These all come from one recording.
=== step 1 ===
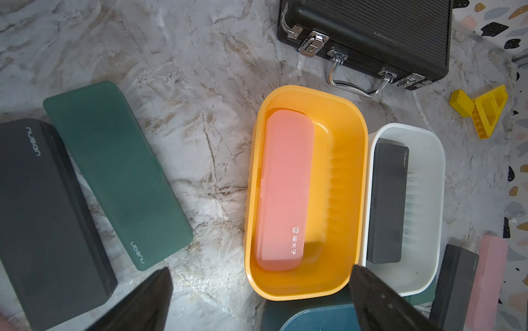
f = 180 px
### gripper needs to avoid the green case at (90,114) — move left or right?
right

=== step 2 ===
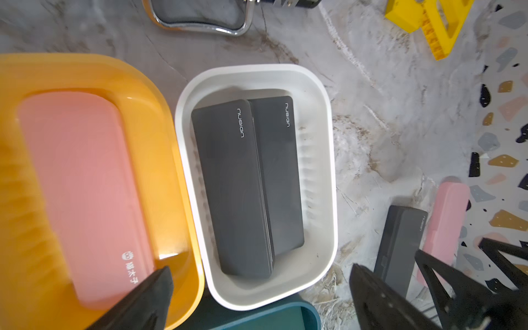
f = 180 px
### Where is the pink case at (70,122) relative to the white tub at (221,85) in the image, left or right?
left

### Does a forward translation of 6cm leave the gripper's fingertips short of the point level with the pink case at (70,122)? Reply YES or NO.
YES

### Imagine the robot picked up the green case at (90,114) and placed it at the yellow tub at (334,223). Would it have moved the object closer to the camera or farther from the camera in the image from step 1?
farther

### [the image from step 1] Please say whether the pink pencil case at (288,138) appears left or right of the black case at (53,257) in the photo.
right

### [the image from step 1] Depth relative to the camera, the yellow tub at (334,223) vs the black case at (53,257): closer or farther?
farther

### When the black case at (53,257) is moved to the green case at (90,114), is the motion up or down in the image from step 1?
up

